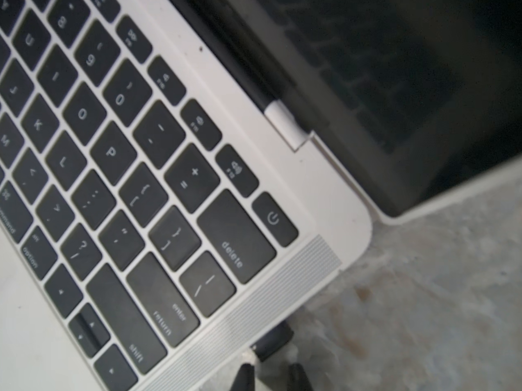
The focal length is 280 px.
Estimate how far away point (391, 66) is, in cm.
7.2
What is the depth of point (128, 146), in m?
0.099
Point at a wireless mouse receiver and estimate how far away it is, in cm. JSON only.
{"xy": [272, 338], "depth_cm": 9.6}
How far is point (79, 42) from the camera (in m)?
0.100
